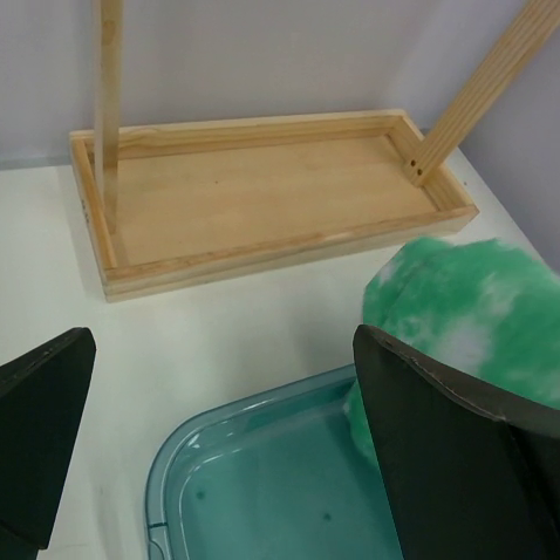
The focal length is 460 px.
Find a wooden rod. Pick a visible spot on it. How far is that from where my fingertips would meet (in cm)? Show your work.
Where the fingertips would meet: pixel (222, 338), depth ≈ 14.9 cm
Wooden rod: pixel (503, 61), depth ≈ 58.7 cm
Ahead = object depth - fingertip depth = 58.7 - 14.9 = 43.8 cm
Right of the fingertips ≈ 36.8 cm
Down from the fingertips ≈ -30.2 cm
Straight-line distance = √(ahead² + right² + down²) = √(43.8² + 36.8² + (-30.2)²) = 64.7 cm
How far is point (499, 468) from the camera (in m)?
0.070
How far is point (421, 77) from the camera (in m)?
0.774
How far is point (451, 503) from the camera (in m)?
0.085
